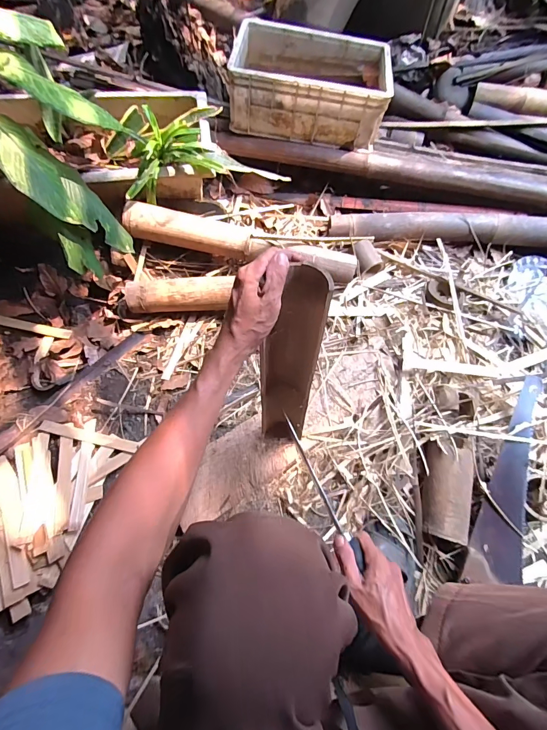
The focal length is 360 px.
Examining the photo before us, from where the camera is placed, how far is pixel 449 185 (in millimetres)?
959

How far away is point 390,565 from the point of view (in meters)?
0.463

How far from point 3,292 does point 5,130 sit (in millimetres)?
452

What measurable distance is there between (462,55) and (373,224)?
68.4cm

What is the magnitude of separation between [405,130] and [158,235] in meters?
0.801

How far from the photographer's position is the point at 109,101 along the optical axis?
31.95 inches

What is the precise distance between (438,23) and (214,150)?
2.970ft

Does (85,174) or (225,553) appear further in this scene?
(85,174)

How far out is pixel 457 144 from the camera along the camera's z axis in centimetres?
107.4

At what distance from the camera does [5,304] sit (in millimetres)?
908

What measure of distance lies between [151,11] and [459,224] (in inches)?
45.42

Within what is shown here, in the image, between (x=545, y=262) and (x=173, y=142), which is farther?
(x=545, y=262)

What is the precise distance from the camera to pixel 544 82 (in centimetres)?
106.0

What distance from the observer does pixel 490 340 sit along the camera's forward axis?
33.70 inches

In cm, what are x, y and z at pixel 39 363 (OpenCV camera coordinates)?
(-52.8, -0.3, 80.8)

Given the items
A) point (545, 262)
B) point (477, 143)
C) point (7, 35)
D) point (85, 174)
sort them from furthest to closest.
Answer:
1. point (477, 143)
2. point (545, 262)
3. point (85, 174)
4. point (7, 35)

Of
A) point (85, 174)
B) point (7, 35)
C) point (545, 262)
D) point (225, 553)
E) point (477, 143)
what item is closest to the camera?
point (225, 553)

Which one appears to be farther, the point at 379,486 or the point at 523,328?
the point at 523,328

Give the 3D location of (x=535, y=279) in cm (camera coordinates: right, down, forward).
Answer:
(67.9, -22.1, 92.8)

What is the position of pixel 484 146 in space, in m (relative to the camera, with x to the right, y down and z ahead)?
(0.632, -0.656, 1.075)

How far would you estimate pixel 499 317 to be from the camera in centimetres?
87.6

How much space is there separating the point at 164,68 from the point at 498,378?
1.299m

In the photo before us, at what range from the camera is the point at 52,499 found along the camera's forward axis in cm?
66.2
